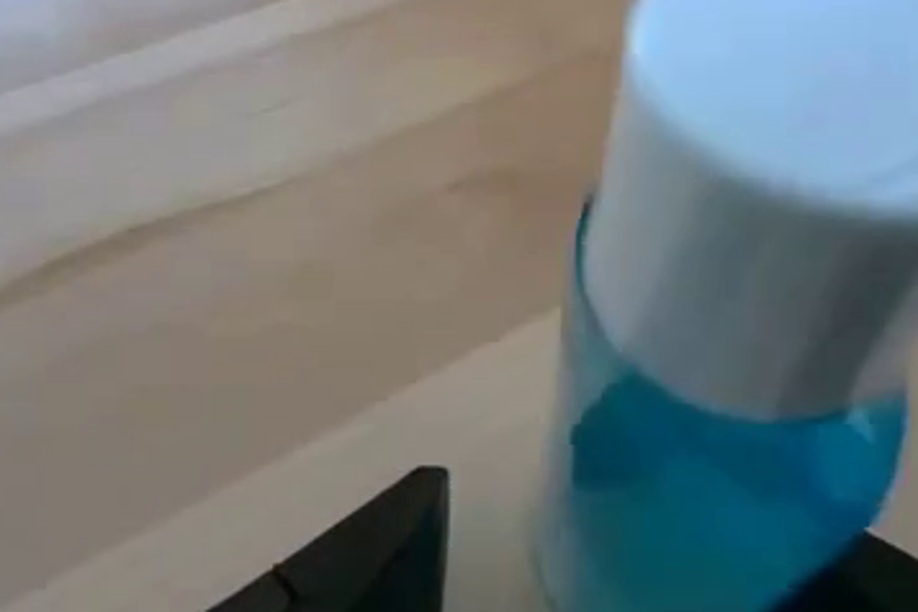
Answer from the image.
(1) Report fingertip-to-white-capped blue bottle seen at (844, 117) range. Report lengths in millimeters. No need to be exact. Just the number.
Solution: 69
